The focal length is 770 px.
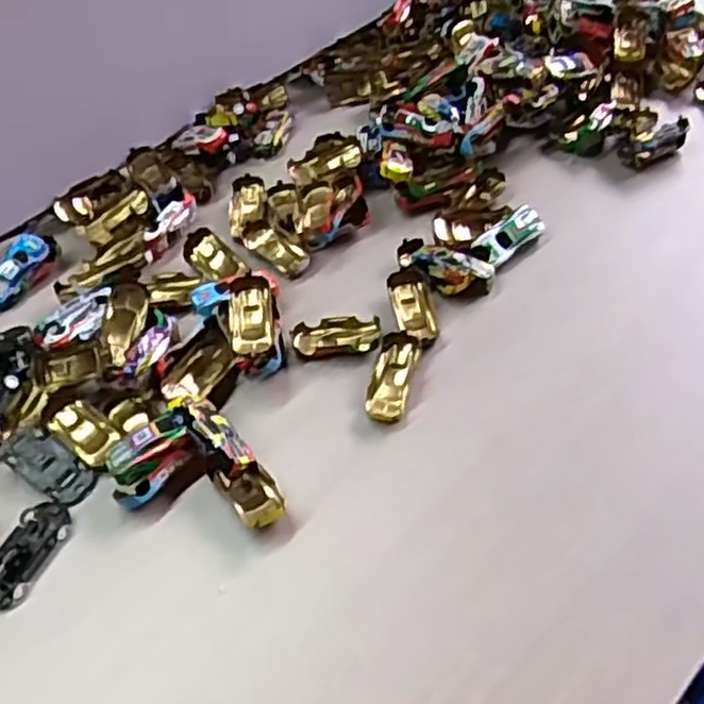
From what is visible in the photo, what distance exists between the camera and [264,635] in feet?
1.380

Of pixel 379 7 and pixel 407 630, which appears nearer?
pixel 407 630

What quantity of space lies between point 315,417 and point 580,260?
244 mm

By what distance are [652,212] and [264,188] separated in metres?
0.323

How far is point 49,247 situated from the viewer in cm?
62.2

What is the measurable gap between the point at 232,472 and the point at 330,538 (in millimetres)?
73

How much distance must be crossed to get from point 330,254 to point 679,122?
0.315m

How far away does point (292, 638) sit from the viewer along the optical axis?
416 millimetres

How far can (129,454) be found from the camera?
479 millimetres

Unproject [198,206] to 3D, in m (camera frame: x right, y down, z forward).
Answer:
(-0.133, -0.126, 0.670)

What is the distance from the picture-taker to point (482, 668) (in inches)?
16.04

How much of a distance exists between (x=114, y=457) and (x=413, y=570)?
194mm

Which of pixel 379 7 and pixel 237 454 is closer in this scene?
pixel 237 454

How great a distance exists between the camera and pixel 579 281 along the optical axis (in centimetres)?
57.9

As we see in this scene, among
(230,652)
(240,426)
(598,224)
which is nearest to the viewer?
(230,652)

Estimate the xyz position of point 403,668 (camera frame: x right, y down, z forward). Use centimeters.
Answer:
(2.7, 16.4, 40.5)

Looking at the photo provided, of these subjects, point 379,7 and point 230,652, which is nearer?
point 230,652

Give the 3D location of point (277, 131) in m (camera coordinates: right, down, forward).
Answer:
(-0.069, -0.203, 0.702)

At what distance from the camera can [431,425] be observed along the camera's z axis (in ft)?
1.651

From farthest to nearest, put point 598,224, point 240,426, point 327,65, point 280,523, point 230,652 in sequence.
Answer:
1. point 327,65
2. point 598,224
3. point 240,426
4. point 280,523
5. point 230,652

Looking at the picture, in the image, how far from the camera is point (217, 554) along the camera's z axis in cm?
45.7

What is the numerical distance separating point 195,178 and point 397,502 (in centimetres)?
36.8

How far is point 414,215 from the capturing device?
62.8 cm
